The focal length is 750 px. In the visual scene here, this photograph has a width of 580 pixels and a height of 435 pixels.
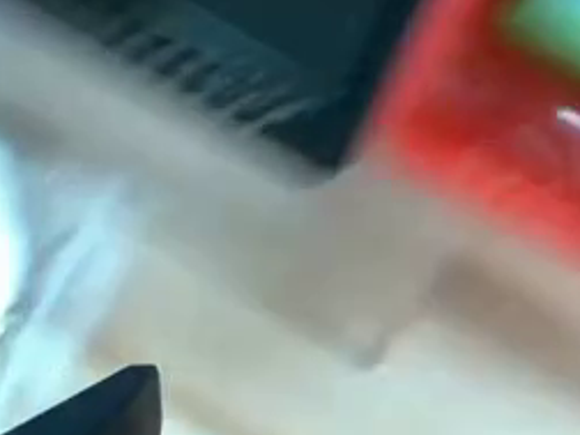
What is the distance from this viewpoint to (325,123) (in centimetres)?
15.6

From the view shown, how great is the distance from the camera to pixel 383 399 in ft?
0.677

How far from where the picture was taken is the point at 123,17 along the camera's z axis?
0.195 metres

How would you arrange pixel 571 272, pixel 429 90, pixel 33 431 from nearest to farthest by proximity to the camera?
pixel 33 431
pixel 429 90
pixel 571 272

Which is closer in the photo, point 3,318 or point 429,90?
point 429,90

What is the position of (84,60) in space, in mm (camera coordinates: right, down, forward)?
(-57, -43, 216)

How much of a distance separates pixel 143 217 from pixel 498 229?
0.098 m

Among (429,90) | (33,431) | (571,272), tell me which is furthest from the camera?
(571,272)

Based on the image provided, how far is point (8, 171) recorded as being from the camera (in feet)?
0.649

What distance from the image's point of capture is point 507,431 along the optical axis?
0.201m

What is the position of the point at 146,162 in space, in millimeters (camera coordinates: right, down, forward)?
(-40, -15, 215)

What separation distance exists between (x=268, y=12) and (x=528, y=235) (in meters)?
0.090

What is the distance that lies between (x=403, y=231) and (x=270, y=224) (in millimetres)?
37

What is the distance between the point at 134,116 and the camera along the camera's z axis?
21.5 centimetres

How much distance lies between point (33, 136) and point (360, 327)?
10.7 cm

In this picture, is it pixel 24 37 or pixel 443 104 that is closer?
pixel 443 104

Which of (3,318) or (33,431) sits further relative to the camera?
(3,318)

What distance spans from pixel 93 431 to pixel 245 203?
0.131m

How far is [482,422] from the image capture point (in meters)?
0.202

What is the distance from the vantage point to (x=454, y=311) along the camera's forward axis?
202mm

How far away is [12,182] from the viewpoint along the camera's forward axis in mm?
201

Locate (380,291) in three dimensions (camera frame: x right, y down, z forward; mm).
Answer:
(25, 20, 205)

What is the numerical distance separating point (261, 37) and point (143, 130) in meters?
0.041
